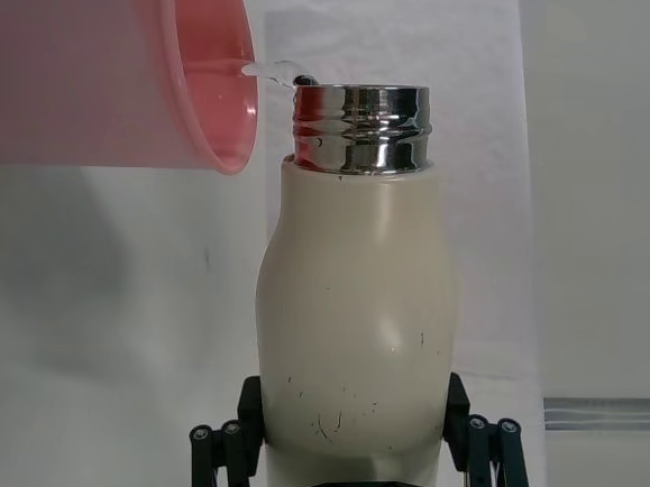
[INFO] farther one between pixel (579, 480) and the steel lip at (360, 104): pixel (579, 480)
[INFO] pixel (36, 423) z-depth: 16.3cm
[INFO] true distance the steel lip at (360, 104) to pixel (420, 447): 10.8cm
